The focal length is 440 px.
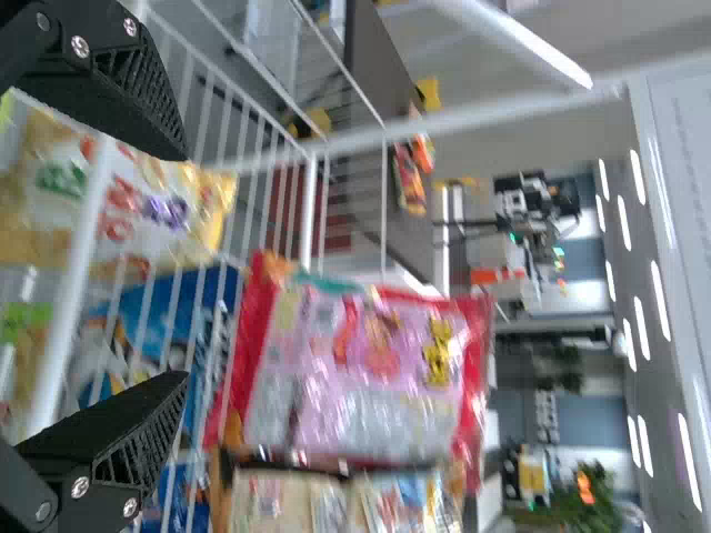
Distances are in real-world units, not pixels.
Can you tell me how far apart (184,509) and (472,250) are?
5553 millimetres

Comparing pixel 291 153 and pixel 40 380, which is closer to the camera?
pixel 40 380

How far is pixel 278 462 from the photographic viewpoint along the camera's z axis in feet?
1.120

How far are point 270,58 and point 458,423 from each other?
203.4 centimetres

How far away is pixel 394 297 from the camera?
40.5 cm

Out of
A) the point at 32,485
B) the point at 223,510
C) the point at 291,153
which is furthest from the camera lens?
the point at 291,153

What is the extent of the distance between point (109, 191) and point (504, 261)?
5.498 m

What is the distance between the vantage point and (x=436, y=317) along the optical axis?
0.396 m

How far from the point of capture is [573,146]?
202.4 centimetres

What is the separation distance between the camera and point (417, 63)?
187.6 cm

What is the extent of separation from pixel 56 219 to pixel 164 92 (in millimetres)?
417

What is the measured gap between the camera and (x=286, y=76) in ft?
6.976

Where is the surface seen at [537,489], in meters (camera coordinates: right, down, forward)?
(2.422, 3.099, 5.951)

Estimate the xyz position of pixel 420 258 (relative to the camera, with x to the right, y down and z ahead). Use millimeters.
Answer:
(207, -20, 1514)

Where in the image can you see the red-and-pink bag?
(356, 371)

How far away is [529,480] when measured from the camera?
19.782 feet

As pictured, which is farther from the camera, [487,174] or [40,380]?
[487,174]

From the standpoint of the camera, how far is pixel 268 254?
0.391m
